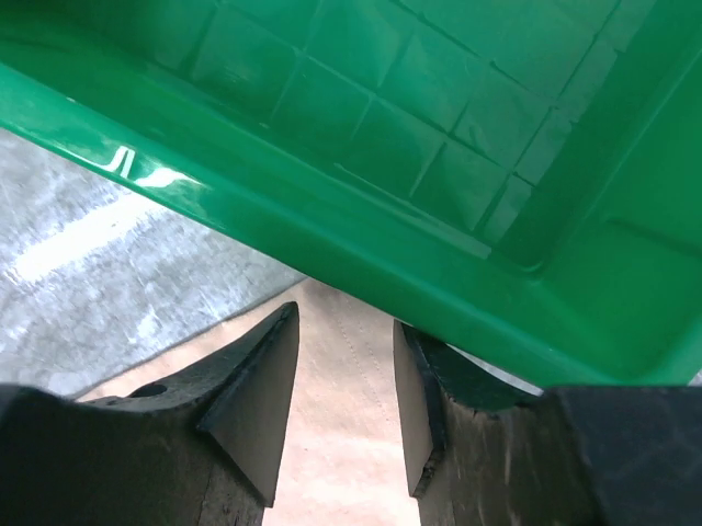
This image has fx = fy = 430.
Q: How far should the hand move laterally to line up with the green tray at (478, 164) in inches? Roughly is fine. Reply in plain English.
A: The lateral shift required before the jaws line up with the green tray at (478, 164) is 2in to the right.
Q: How big is the gap between the gripper tips and the tan cloth at (342, 468) in inches? Roughly is fine. Reply in plain English.
A: Measured from the fingertips, the tan cloth at (342, 468) is 3in away.
Q: Distance of the green tray at (478, 164) from the lens in inches? Roughly is fine. Reply in plain English.
A: The depth of the green tray at (478, 164) is 6in.
